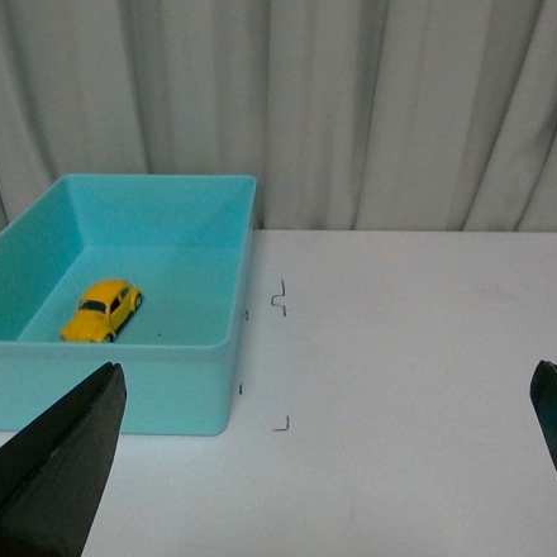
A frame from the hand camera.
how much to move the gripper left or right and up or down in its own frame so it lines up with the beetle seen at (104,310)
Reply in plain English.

Aligning the claw with the beetle seen at (104,310) in the gripper's frame takes 16.8 centimetres left and 20.7 centimetres down.

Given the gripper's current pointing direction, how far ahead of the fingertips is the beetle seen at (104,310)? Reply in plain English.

The gripper's remaining advance to be level with the beetle seen at (104,310) is 30.7 centimetres.

